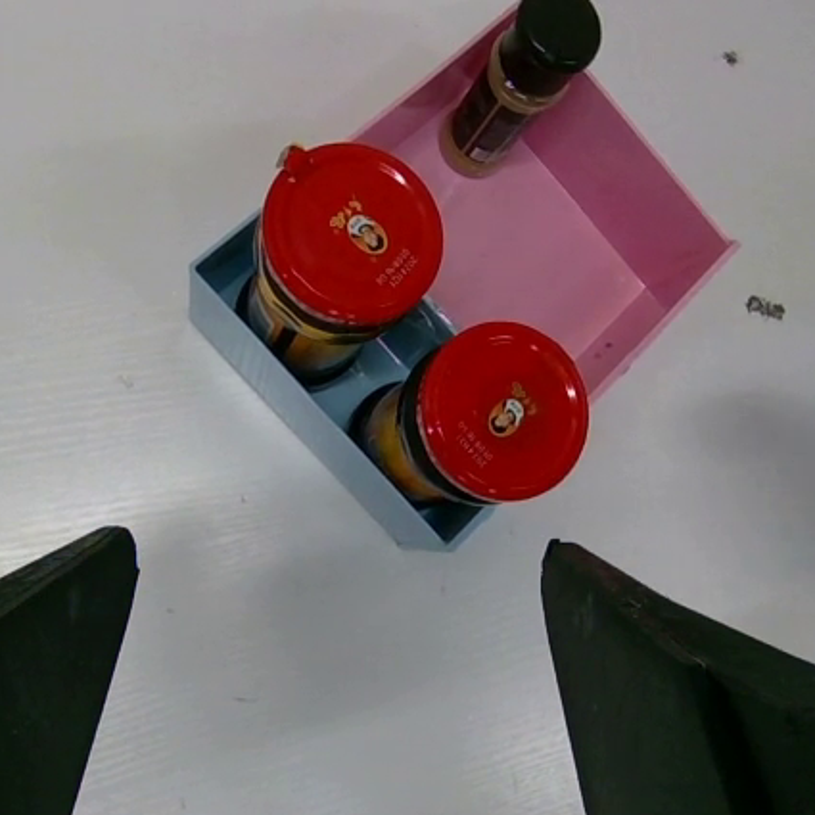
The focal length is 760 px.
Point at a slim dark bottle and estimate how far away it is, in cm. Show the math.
Pixel: (553, 39)
Edges: (490, 64), (553, 104)
Size in pixels = √((553 − 490)² + (104 − 64)²) = 75 px
Real size ≈ 3.5 cm
Distance = focal length × real size ÷ size in pixels = 760 × 3.5 ÷ 75 = 35.5 cm
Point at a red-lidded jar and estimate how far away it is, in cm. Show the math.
Pixel: (349, 229)
Edges: (272, 183), (397, 321)
Size in pixels = √((397 − 272)² + (321 − 183)²) = 186 px
Real size ≈ 6.3 cm
Distance = focal length × real size ÷ size in pixels = 760 × 6.3 ÷ 186 = 25.7 cm
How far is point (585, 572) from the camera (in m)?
0.12
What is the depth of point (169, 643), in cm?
36.4
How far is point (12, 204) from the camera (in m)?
0.37
